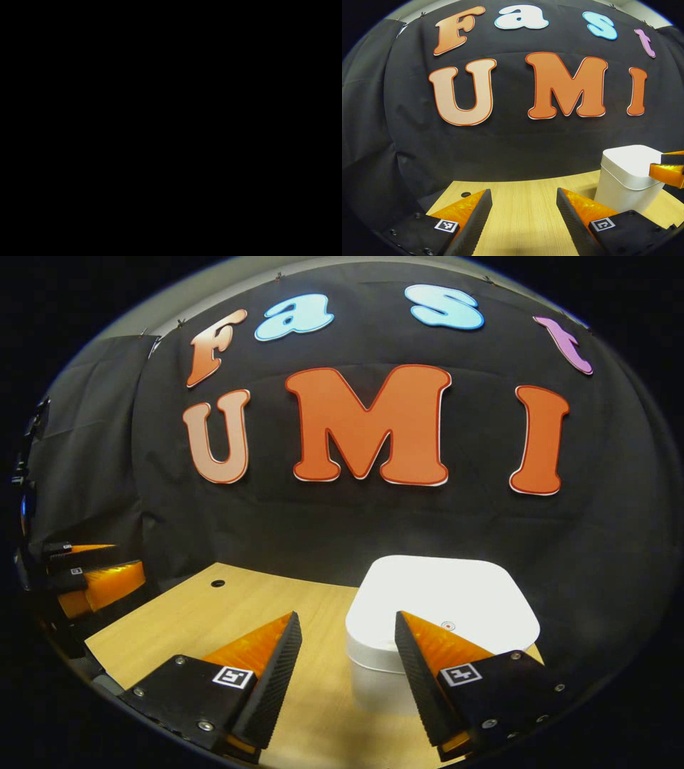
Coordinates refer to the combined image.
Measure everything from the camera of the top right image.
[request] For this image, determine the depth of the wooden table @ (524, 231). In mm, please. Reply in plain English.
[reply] From the viewpoint of this photo, the wooden table @ (524, 231) is 265 mm away.
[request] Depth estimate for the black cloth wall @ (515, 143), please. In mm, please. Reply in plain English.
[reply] The camera sees the black cloth wall @ (515, 143) at a depth of 461 mm.
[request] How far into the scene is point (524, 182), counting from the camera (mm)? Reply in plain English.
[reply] The range from the camera to point (524, 182) is 507 mm.
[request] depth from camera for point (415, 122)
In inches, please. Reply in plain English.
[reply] Point (415, 122) appears at a camera distance of 17.2 in.
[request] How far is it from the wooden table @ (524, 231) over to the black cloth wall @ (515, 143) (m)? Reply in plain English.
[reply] Between the wooden table @ (524, 231) and the black cloth wall @ (515, 143), the distance is 0.326 m.
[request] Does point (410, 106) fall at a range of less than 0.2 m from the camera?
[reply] No
